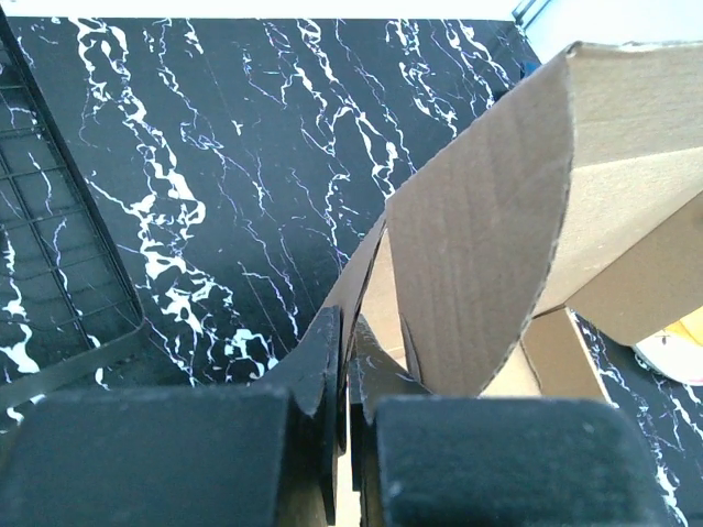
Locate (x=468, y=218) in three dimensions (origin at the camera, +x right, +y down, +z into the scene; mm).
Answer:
(23, -9, 83)

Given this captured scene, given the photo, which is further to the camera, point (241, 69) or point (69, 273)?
point (241, 69)

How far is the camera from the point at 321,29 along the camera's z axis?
0.486 m

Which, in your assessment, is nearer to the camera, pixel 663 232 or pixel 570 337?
pixel 663 232

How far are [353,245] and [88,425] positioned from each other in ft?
1.180

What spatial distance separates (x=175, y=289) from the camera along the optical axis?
1.034ft

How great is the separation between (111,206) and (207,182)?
75mm

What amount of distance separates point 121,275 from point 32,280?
0.053 metres

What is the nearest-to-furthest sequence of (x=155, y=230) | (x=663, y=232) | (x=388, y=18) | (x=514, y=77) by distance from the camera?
(x=663, y=232) < (x=155, y=230) < (x=388, y=18) < (x=514, y=77)

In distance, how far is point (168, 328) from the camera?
0.995ft

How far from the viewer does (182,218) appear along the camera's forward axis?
338 millimetres

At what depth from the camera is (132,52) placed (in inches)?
14.90

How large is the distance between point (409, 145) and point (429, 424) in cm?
46.2

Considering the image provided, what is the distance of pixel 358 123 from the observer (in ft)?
1.482

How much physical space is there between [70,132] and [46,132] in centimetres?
1.6

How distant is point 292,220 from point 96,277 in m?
0.156

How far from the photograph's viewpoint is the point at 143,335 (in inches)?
11.63

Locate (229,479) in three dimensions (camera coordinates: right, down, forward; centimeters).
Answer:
(-0.9, 1.6, 3.1)

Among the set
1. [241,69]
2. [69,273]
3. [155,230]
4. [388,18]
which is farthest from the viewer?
[388,18]

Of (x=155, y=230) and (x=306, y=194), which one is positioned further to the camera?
(x=306, y=194)

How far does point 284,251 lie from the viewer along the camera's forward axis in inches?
14.24

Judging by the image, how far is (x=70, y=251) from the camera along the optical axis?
0.298 metres

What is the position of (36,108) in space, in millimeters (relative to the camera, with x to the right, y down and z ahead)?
(-241, -119, 327)
